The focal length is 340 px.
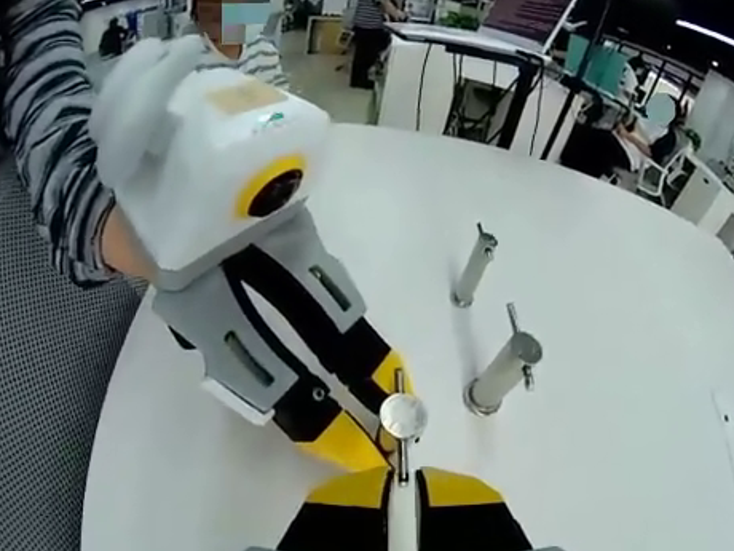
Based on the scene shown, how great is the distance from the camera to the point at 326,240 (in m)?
0.290

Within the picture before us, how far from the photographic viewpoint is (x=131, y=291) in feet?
0.790

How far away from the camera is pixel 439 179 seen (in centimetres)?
39.2

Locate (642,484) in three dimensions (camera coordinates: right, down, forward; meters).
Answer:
(0.205, 0.147, 0.151)

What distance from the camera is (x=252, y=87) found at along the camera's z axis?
0.292 feet

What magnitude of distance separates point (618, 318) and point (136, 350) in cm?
42.0

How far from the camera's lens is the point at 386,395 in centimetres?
14.8

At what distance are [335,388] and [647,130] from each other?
105.06 inches

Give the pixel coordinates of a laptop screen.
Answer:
(541, 2)

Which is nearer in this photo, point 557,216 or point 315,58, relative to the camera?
point 557,216

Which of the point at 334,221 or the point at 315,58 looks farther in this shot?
the point at 315,58

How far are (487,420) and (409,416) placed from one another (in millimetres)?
93

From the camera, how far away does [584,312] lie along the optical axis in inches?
10.47

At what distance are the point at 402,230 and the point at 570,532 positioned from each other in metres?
0.278

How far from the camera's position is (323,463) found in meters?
0.162

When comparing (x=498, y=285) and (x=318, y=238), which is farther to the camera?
(x=498, y=285)

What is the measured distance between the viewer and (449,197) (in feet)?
1.193

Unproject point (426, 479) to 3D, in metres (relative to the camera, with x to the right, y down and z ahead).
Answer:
(0.019, 0.065, 0.093)
